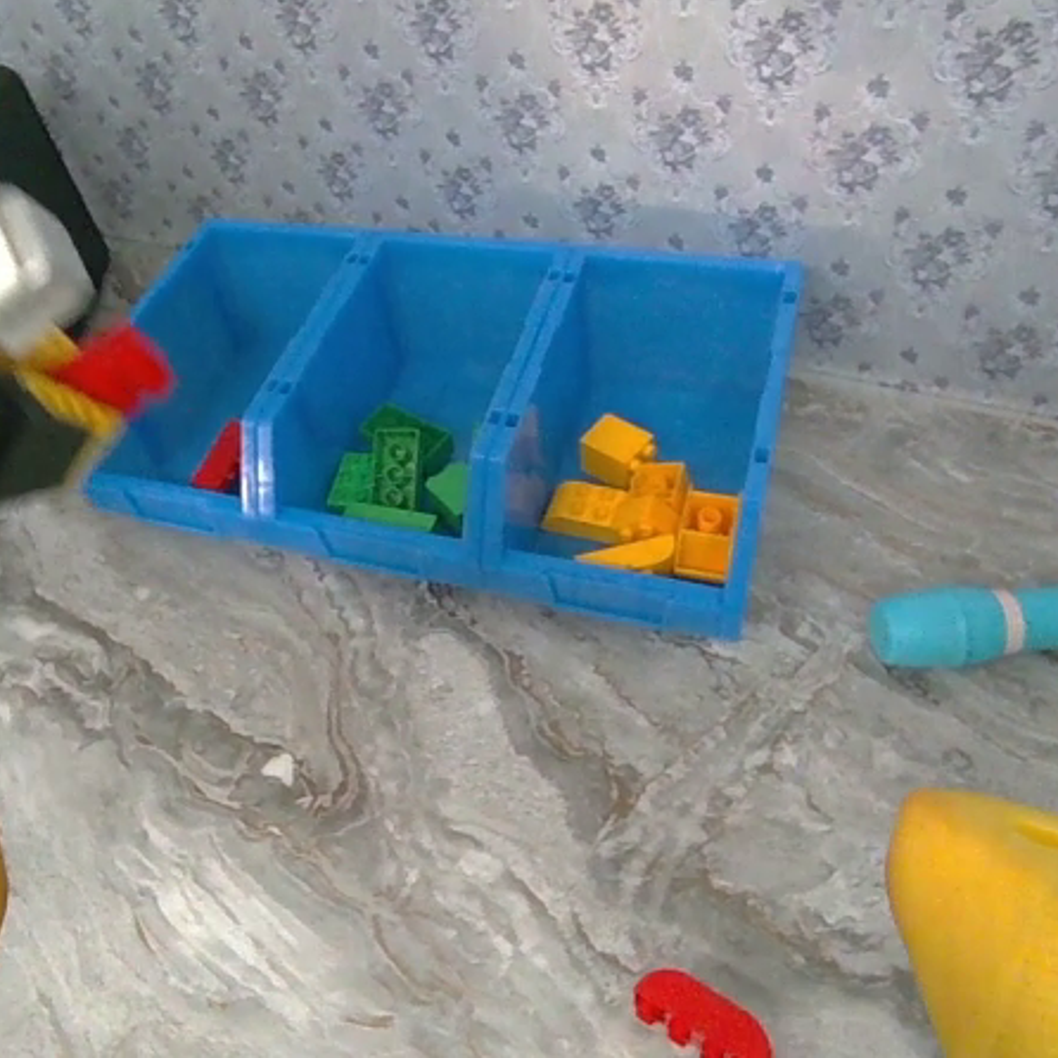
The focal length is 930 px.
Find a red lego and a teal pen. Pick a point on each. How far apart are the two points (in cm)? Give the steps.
Red lego: at (667, 997), depth ≈ 41.2 cm
Teal pen: at (947, 625), depth ≈ 49.6 cm
Offset in the image plane ≈ 23.1 cm
Depth offset = 49.6 − 41.2 = 8.4 cm
Total distance = √(offset in the image plane² + depth offset²) = √(23.1² + 8.4²) = 24.6 cm
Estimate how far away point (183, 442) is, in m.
0.740
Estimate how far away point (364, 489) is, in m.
0.645
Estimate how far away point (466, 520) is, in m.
0.547
